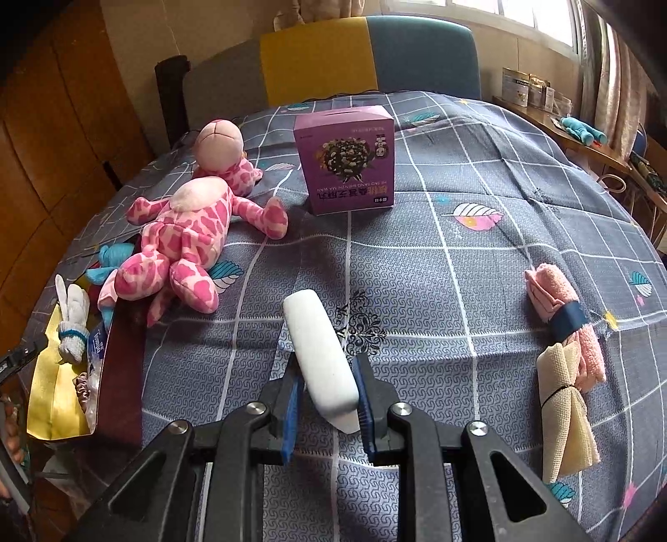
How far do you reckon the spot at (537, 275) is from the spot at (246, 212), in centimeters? 33.1 centimeters
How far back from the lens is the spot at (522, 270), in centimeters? Depth: 21.5 centimeters.
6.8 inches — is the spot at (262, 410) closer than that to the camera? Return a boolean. True
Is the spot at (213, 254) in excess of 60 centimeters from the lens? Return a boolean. False
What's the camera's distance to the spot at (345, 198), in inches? The spot at (345, 198) sits about 11.3 inches away.
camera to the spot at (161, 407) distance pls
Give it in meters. Approximately 0.179 meters.
